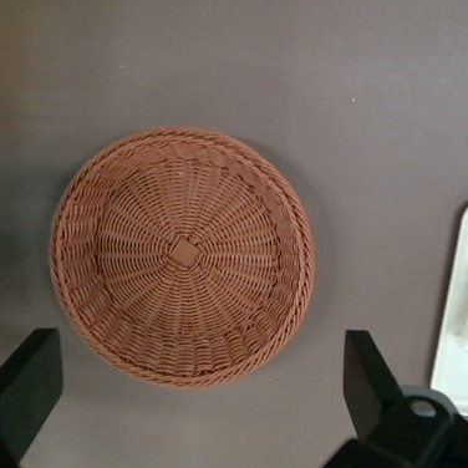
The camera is 55.6 cm above the table.
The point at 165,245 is 1.6 cm above the table.
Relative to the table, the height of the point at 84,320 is 4.8 cm.
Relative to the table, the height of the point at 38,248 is 0.0 cm.
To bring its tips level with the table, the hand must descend 40.3 cm.
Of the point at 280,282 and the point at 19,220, the point at 280,282 is higher.
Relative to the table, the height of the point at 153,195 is 1.5 cm.
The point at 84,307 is 4.1 cm above the table.
